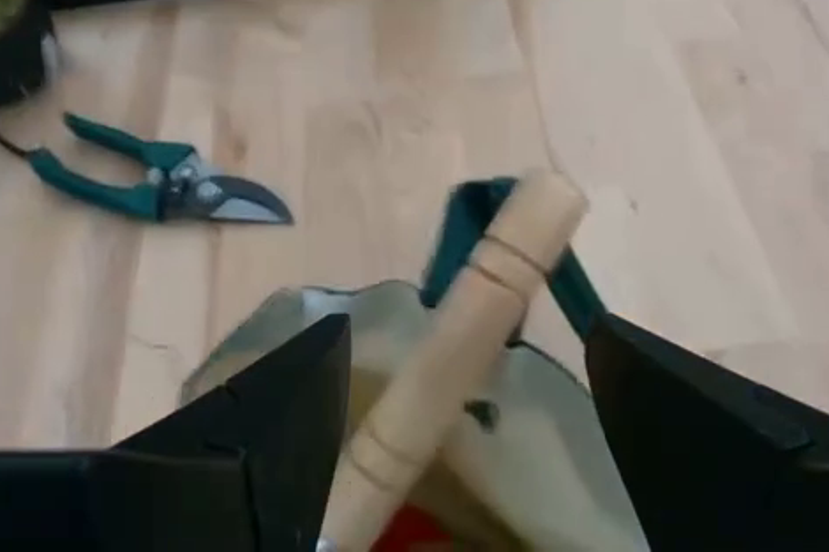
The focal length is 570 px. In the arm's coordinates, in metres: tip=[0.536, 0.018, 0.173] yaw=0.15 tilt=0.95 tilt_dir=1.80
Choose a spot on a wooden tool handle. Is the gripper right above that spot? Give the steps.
Wooden tool handle: at (522, 261)
Where the gripper would land: (468, 366)
Error right in the picture ≈ 0.014 m
Error up in the picture ≈ 0.018 m
Picture right, in the arm's axes = (cos(yaw), sin(yaw)) = (cos(0.15), sin(0.15)) = (0.989, 0.149)
Picture up, in the arm's axes = (-sin(yaw), cos(yaw)) = (-0.149, 0.989)
Move = error right × picture right + error up × picture up = 0.014 × (0.989, 0.149) + 0.018 × (-0.149, 0.989) = (0.011, 0.020) m
Goal = tip + move = (0.536, 0.018) + (0.011, 0.020) = (0.547, 0.038) m
Length of the move = √(0.011² + 0.020²) = 0.023 m
Lined up (within 0.02 m)? 0.023 ≥ 0.02, so no
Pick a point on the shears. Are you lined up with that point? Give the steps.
Shears: at (161, 179)
Where the gripper would land: (468, 366)
Error right in the picture ≈ -0.169 m
Error up in the picture ≈ 0.163 m
Picture right, in the arm's axes = (cos(yaw), sin(yaw)) = (cos(0.15), sin(0.15)) = (0.989, 0.149)
Picture up, in the arm's axes = (-sin(yaw), cos(yaw)) = (-0.149, 0.989)
Move = error right × picture right + error up × picture up = -0.169 × (0.989, 0.149) + 0.163 × (-0.149, 0.989) = (-0.191, 0.136) m
Goal = tip + move = (0.536, 0.018) + (-0.191, 0.136) = (0.345, 0.154) m
Length of the move = √((-0.191)² + 0.136²) = 0.234 m
Lined up (within 0.02 m)? 0.234 ≥ 0.02, so no
